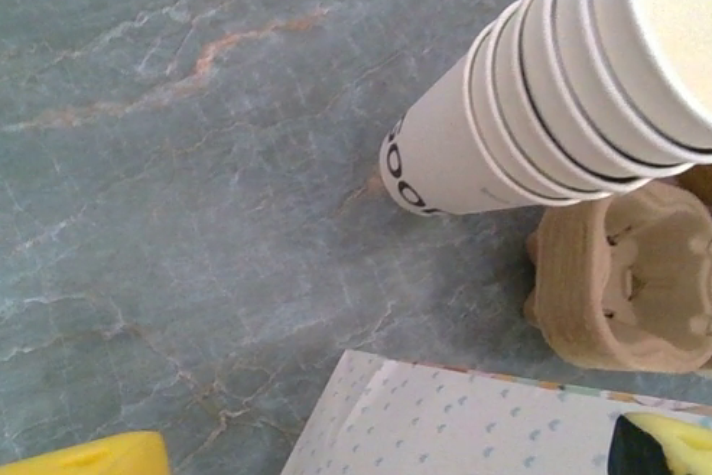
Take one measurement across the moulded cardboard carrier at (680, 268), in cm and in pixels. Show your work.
Real size: about 10.4 cm
Edges: (672, 372), (687, 191)
Size in the image = sqrt((687 - 672)^2 + (372 - 191)^2) = 182 px
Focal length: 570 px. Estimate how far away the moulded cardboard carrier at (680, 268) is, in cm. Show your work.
Depth = focal length * real size / size in the image = 570 * 10.4 / 182 = 32.6 cm
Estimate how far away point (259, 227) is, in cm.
29.9
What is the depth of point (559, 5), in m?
0.183
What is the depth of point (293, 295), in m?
0.302
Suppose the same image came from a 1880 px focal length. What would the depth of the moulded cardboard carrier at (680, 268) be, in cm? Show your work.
Depth = focal length * real size / size in the image = 1880 * 10.4 / 182 = 107.4 cm
